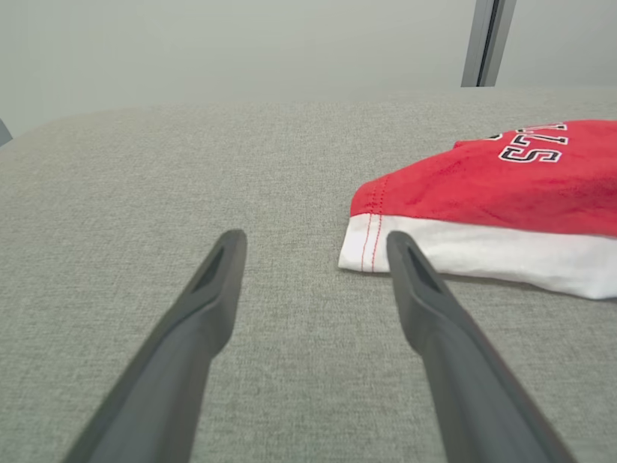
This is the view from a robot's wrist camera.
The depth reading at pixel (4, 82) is 29.4 inches.
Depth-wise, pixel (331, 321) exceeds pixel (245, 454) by 1.3 inches.
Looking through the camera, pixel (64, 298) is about 7.8 inches away.
